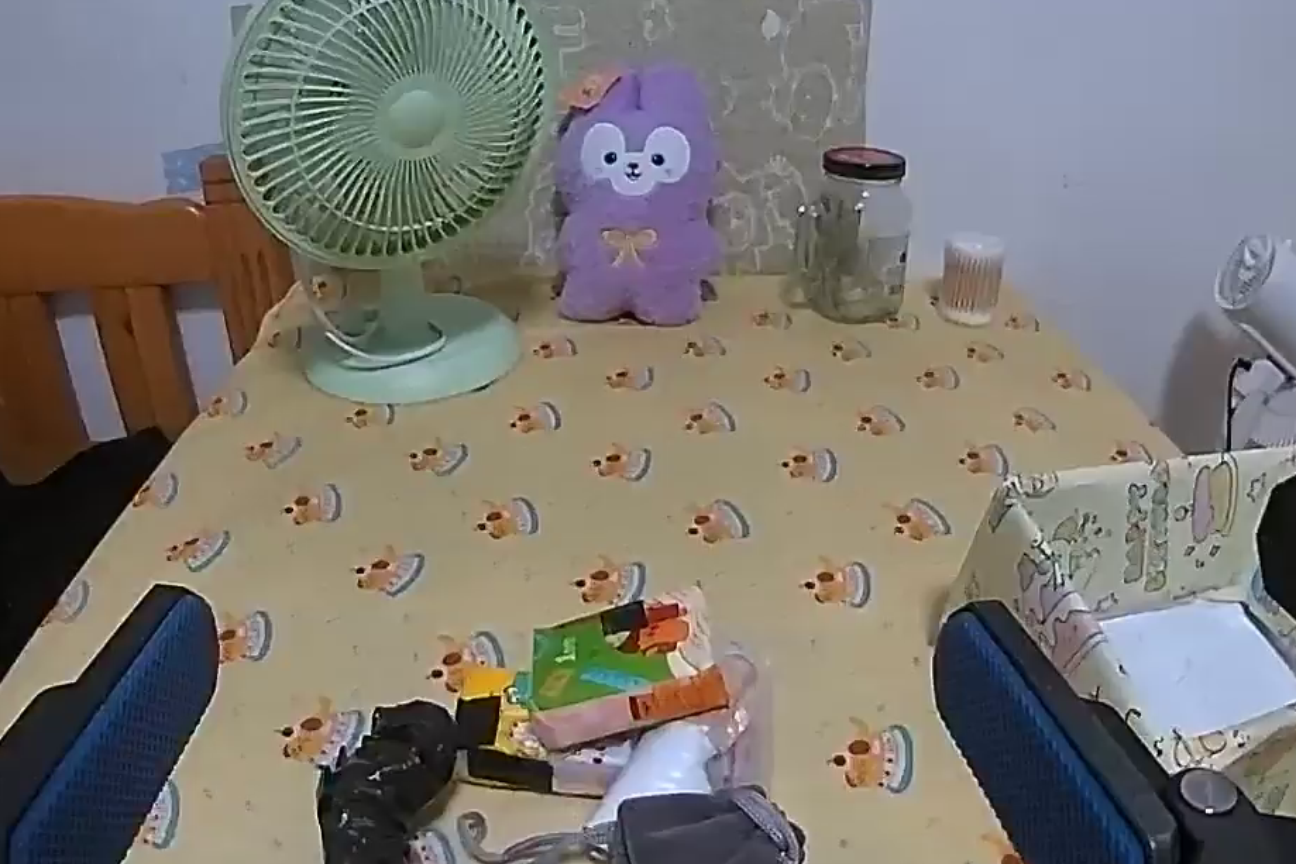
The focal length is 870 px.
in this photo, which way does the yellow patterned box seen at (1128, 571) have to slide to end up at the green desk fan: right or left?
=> Left.
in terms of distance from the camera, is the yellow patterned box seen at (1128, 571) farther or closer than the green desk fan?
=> Closer.
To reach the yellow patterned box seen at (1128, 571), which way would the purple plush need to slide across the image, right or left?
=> Right.
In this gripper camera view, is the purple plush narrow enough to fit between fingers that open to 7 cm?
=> No.
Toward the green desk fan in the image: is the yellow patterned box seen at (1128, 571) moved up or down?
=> Up.
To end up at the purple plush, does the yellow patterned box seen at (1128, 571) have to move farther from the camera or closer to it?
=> Farther.
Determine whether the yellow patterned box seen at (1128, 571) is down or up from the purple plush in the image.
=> Down.
